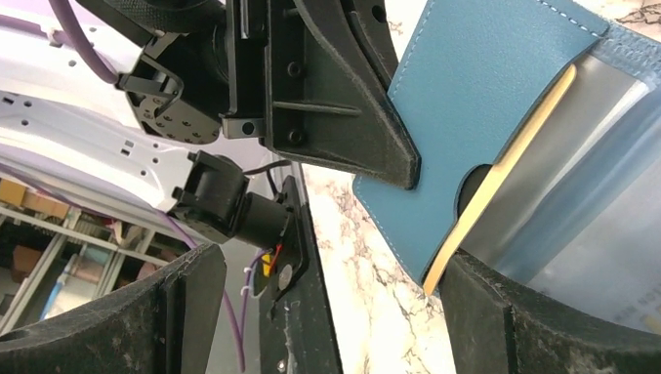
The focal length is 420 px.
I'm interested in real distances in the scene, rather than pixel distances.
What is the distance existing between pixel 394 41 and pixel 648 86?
17.42 inches

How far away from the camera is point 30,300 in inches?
93.18

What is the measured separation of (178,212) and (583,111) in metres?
0.44

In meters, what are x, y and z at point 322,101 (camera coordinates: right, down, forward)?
(-0.003, -0.037, 0.185)

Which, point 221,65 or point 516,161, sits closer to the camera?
point 516,161

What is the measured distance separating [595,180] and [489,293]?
0.04m

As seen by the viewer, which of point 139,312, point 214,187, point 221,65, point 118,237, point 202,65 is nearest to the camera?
point 139,312

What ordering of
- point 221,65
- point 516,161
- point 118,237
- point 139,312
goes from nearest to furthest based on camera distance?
point 139,312 → point 516,161 → point 221,65 → point 118,237

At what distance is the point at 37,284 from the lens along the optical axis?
2406 mm

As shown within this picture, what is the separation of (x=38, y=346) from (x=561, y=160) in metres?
0.12

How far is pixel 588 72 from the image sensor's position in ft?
0.33

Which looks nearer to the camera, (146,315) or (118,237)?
(146,315)

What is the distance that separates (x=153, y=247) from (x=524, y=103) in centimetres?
289.9

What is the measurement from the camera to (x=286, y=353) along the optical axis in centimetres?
41.9

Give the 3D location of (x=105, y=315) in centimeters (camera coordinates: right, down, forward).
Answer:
(-4.4, 2.5, 8.3)

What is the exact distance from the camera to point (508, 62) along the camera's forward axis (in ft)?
0.37

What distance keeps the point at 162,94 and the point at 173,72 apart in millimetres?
22

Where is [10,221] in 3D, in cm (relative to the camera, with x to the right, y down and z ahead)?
(-188.0, 20.2, 251.2)

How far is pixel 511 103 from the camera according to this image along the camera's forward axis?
0.369 ft

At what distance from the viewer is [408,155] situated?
0.14m

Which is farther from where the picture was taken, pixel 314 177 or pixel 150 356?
pixel 314 177

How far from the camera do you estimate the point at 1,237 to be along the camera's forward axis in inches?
99.08

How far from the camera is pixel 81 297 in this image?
2.43 m
